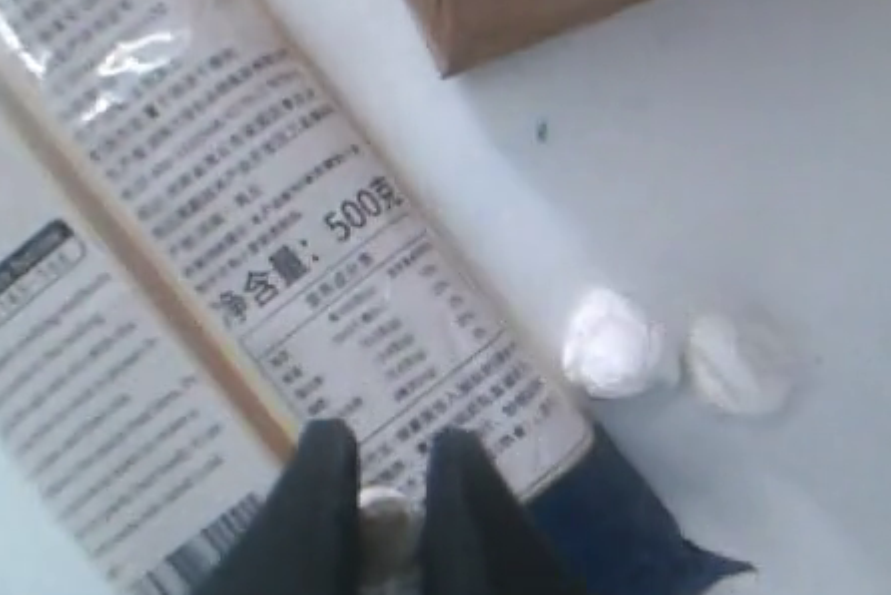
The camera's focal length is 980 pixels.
### Which way must the small white scrap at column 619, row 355 move to reach the packet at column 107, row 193, left or right?
left

### Considering the gripper fingers open to 0.8 centimeters, is the small white scrap too wide to fit between them? Answer yes or no.
yes

### Is the packet down or up from the small white scrap as it appears in the image?
up

